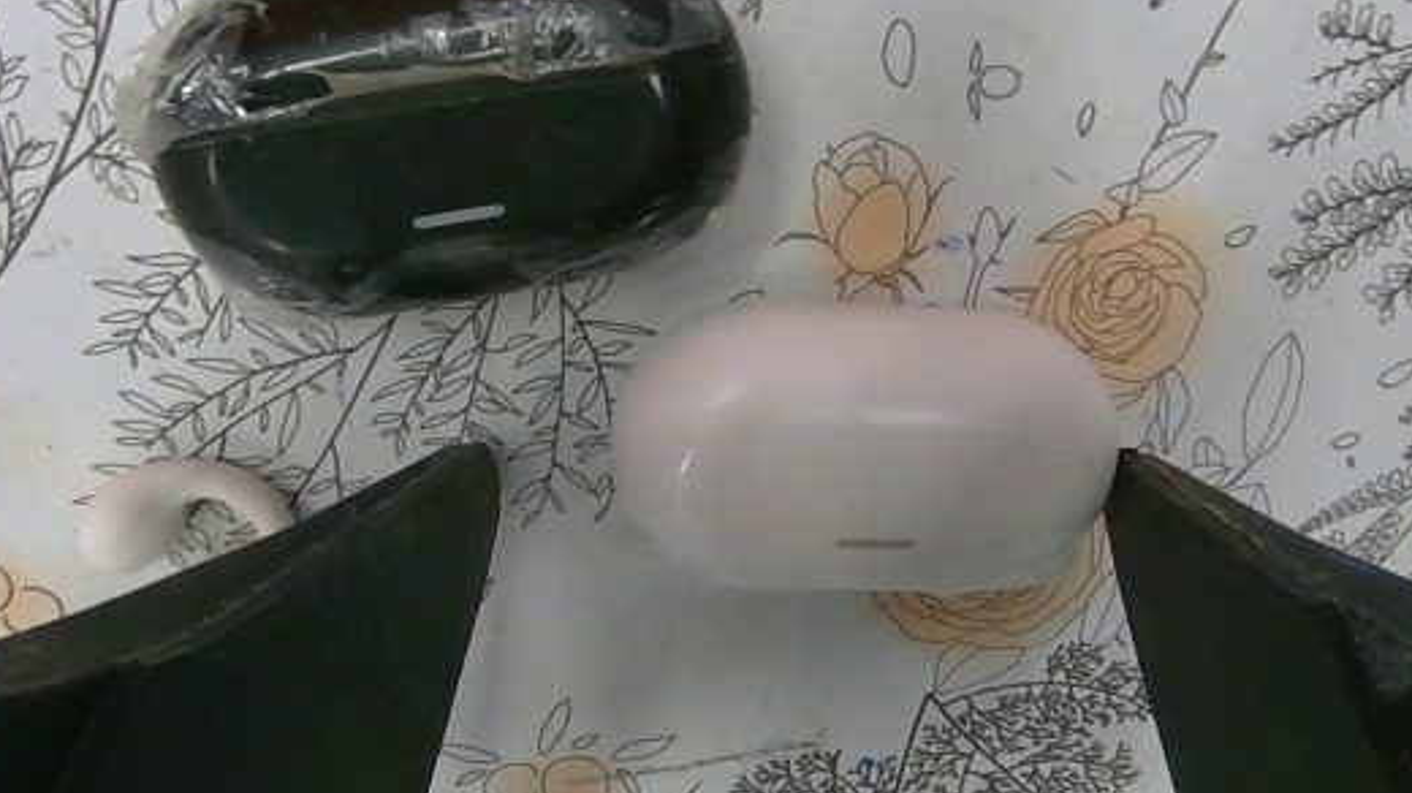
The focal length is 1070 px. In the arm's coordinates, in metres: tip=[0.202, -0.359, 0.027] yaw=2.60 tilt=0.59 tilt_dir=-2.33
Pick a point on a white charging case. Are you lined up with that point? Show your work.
White charging case: pixel (799, 446)
Where the gripper would land: (802, 475)
Gap right in the image ~ -0.002 m
Gap up in the image ~ 0.011 m
Image right, in the arm's axes = (cos(yaw), sin(yaw)) = (cos(2.60), sin(2.60)) = (-0.857, 0.516)
Image up, in the arm's axes = (-sin(yaw), cos(yaw)) = (-0.516, -0.857)
Move = gap right * image right + gap up * image up = -0.002 * (-0.857, 0.516) + 0.011 * (-0.516, -0.857) = (-0.004, -0.010) m
Goal = tip + move = (0.202, -0.359) + (-0.004, -0.010) = (0.198, -0.369) m
Distance to move = sqrt((-0.004)**2 + (-0.010)**2) = 0.011 m
Lined up (within 0.02 m)? 0.011 < 0.02, so yes
